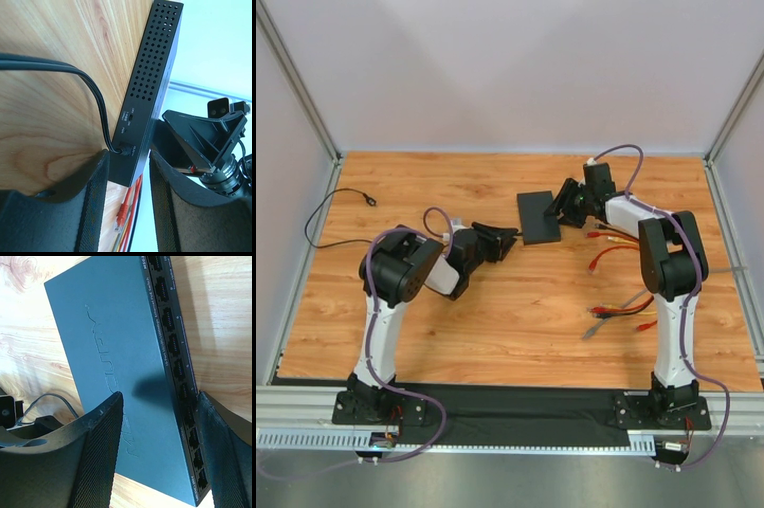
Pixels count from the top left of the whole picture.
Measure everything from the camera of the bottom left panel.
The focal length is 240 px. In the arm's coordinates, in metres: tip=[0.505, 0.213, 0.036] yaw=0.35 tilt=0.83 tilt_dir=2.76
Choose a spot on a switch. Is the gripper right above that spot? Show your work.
Switch: pixel (115, 359)
Where the gripper would land: (161, 396)
Error right in the picture ≈ -0.029 m
Error up in the picture ≈ 0.020 m
Picture right, in the arm's axes = (cos(yaw), sin(yaw)) = (cos(0.35), sin(0.35)) = (0.939, 0.343)
Picture up, in the arm's axes = (-sin(yaw), cos(yaw)) = (-0.343, 0.939)
Move = error right · picture right + error up · picture up = -0.029 · (0.939, 0.343) + 0.020 · (-0.343, 0.939) = (-0.034, 0.009) m
Target = tip + move = (0.505, 0.213) + (-0.034, 0.009) = (0.471, 0.222) m
Distance to move = √((-0.034)² + 0.009²) = 0.035 m
Lined up (within 0.02 m)? 0.035 ≥ 0.02, so no
